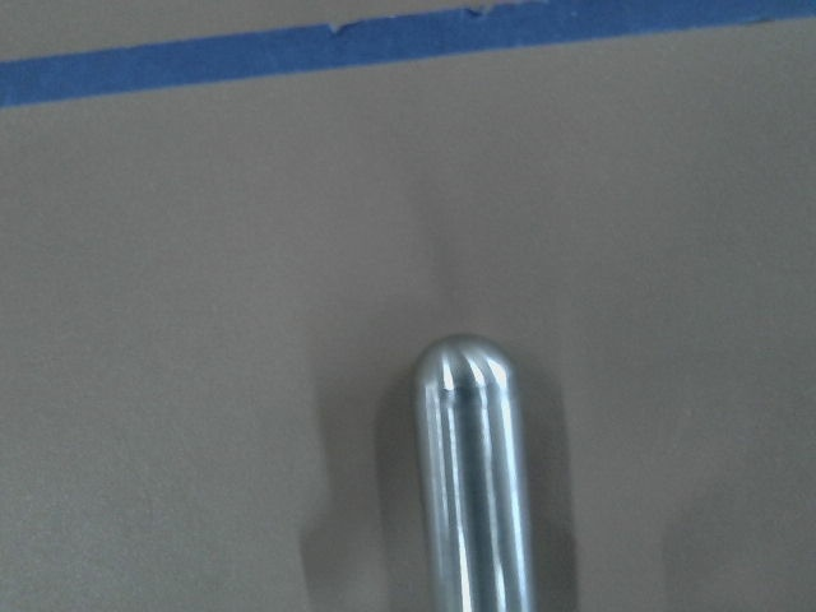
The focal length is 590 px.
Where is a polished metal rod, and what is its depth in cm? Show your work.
Pixel: (468, 420)
Opposite edges: (422, 479), (524, 471)
Apparent size = √((524 - 422)² + (479 - 471)²) = 102 px
Physical size ≈ 2.4 cm
Depth = focal length · physical size / apparent size = 590 · 2.4 / 102 = 13.9 cm
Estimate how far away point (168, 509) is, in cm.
15.1
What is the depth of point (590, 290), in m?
0.145
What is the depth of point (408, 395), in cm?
14.8
